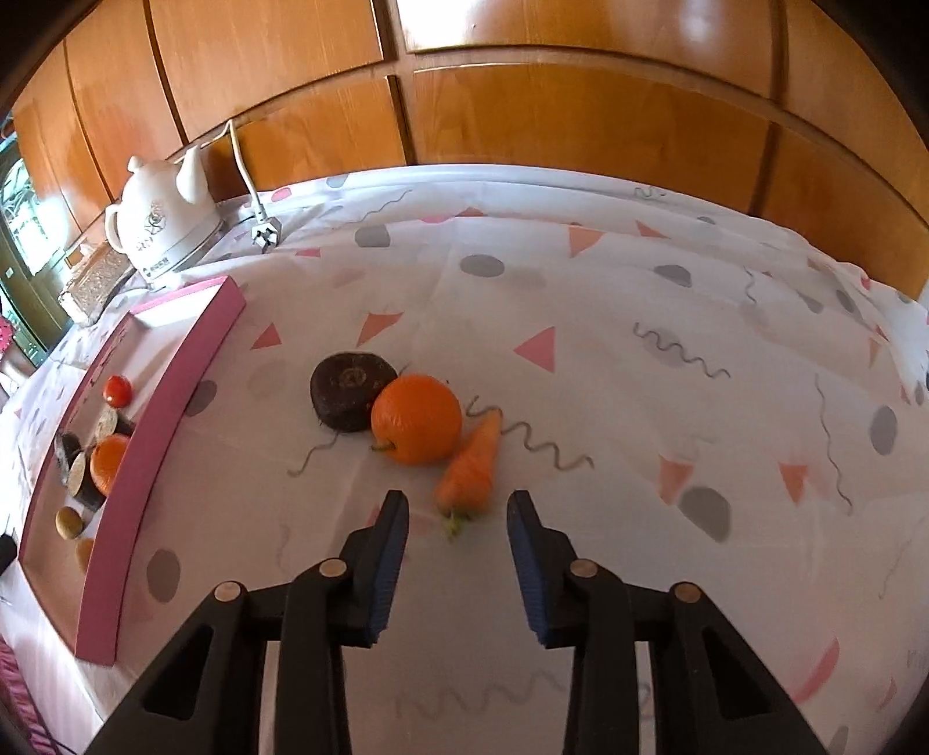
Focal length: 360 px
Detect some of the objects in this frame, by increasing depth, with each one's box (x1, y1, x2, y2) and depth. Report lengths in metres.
- orange carrot: [435, 409, 502, 539]; 0.132 m
- orange fruit: [371, 374, 462, 465]; 0.139 m
- cut eggplant piece: [310, 353, 397, 433]; 0.162 m
- power plug: [251, 217, 282, 254]; 0.306 m

